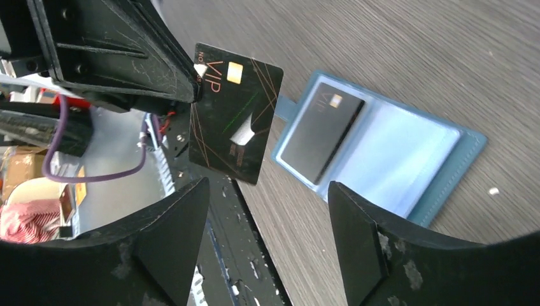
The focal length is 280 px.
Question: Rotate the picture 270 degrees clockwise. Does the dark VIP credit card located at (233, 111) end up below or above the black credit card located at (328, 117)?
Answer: below

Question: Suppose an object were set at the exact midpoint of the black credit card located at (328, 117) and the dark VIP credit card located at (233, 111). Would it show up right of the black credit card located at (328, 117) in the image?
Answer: no

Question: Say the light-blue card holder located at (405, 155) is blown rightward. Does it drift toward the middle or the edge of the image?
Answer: the edge

